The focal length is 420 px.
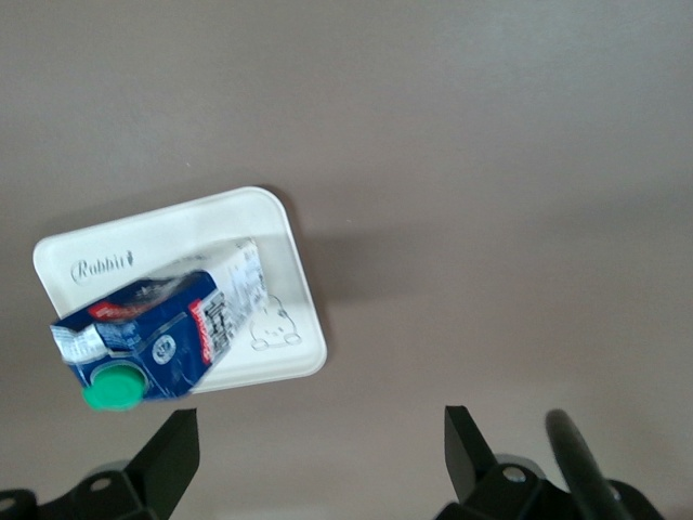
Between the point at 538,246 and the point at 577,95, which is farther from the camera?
the point at 538,246

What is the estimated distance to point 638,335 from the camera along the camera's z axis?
43.0cm

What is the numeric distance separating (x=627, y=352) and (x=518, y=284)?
14.1 centimetres

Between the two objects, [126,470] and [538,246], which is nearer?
[126,470]

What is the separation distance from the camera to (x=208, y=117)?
0.408 metres

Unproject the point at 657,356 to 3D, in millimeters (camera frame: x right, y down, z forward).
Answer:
(323, 100, 435)

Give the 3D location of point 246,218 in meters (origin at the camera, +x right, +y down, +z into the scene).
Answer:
(-0.105, -0.045, 0.430)

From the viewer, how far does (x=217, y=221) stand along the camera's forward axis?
435 millimetres

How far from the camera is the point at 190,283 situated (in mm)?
313

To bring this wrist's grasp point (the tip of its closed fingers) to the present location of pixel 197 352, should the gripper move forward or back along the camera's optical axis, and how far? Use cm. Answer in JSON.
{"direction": "forward", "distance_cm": 13.9}

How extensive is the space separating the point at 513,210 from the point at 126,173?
39.5 centimetres

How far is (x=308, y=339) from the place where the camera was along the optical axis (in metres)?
0.471

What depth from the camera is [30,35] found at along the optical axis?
1.317 ft

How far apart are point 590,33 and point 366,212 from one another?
0.805 feet

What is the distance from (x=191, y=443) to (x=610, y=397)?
0.471m

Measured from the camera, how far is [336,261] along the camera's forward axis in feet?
1.448

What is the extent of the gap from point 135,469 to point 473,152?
14.32 inches

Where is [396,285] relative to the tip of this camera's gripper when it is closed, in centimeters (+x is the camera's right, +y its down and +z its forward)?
(6.1, -3.5, 27.9)

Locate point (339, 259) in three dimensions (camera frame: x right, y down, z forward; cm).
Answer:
(-1.0, -0.2, 44.0)

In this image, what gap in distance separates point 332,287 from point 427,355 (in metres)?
0.130

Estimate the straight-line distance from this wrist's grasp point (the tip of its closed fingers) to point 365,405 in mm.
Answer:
354

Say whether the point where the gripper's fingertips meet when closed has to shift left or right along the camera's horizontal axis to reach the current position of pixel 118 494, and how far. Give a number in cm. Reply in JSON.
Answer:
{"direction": "left", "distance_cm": 4.4}

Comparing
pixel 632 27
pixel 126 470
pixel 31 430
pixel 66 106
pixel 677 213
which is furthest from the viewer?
pixel 31 430

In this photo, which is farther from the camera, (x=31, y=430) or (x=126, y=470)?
(x=31, y=430)

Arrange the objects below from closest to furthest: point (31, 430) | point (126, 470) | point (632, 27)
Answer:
1. point (126, 470)
2. point (632, 27)
3. point (31, 430)

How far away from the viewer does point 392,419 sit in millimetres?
500

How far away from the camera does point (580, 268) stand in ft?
1.358
